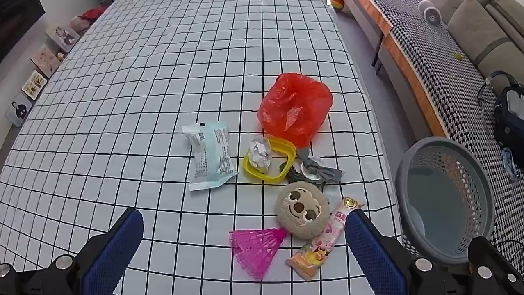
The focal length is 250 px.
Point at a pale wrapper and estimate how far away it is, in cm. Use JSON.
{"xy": [210, 154], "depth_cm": 35.7}
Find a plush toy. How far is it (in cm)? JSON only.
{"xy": [302, 210], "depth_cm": 29.7}
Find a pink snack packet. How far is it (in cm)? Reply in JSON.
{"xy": [324, 236], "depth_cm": 29.6}
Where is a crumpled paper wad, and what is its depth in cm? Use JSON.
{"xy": [260, 148], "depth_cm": 35.9}
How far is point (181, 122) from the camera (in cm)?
44.1
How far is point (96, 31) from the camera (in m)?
0.700
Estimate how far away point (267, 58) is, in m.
0.525
